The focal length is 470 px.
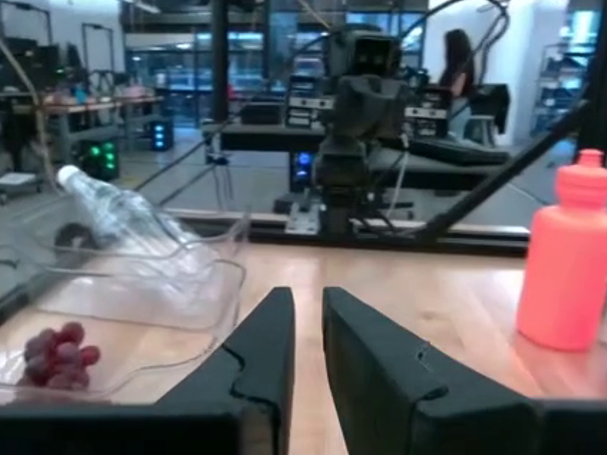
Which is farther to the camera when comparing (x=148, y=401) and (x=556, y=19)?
(x=556, y=19)

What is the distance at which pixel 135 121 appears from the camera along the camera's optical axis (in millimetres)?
5204

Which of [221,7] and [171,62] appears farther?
[171,62]

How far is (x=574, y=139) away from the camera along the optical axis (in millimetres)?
747

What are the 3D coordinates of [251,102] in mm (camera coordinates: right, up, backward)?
(-142, 340, -1253)

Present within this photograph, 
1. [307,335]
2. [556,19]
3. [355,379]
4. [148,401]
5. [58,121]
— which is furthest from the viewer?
[556,19]

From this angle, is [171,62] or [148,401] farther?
[171,62]

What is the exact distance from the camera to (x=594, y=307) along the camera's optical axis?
48.5cm

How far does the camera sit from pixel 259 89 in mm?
1252

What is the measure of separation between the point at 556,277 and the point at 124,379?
424 mm

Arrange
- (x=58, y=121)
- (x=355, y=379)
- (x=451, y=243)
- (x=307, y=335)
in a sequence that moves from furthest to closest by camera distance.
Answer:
(x=58, y=121) → (x=451, y=243) → (x=307, y=335) → (x=355, y=379)

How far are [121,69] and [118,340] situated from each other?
214.31 inches

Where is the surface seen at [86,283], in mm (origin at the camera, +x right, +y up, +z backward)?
(-237, -61, -488)

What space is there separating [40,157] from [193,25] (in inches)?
91.30

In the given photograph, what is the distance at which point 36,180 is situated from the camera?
420.4 cm

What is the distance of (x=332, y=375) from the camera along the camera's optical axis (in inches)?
3.78

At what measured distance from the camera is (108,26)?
515.5 cm

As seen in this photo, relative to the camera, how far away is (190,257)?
48.3 centimetres

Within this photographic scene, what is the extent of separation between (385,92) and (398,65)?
2.65 inches

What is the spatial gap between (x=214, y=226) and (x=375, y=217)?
0.905 ft

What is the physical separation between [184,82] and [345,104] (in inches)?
205.48

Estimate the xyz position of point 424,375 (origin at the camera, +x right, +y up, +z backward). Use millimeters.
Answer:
(17, -20, -66)

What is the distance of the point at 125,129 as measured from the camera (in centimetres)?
511.4
